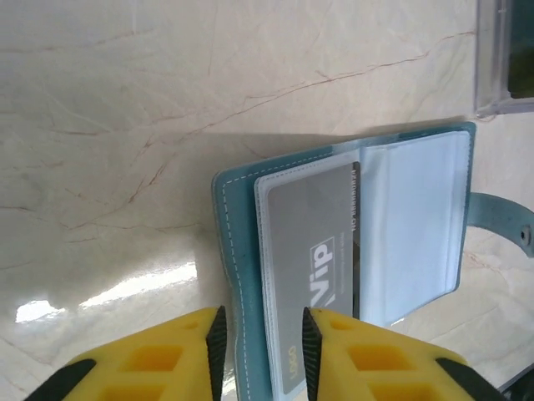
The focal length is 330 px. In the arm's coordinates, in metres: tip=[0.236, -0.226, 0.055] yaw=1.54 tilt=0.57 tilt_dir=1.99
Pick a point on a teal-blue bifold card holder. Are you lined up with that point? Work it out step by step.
Teal-blue bifold card holder: pixel (238, 233)
Where the gripper would land: (233, 294)
Error right in the image ≈ 0.001 m
Error up in the image ≈ 0.022 m
Image right, in the arm's axes = (cos(yaw), sin(yaw)) = (cos(1.54), sin(1.54)) = (0.031, 1.000)
Image up, in the arm's axes = (-sin(yaw), cos(yaw)) = (-1.000, 0.031)
Move = error right × image right + error up × image up = 0.001 × (0.031, 1.000) + 0.022 × (-1.000, 0.031) = (-0.022, 0.002) m
Goal = tip + move = (0.236, -0.226) + (-0.022, 0.002) = (0.214, -0.224) m
Distance to move = √((-0.022)² + 0.002²) = 0.022 m
Lined up (within 0.02 m)? 0.022 ≥ 0.02, so no
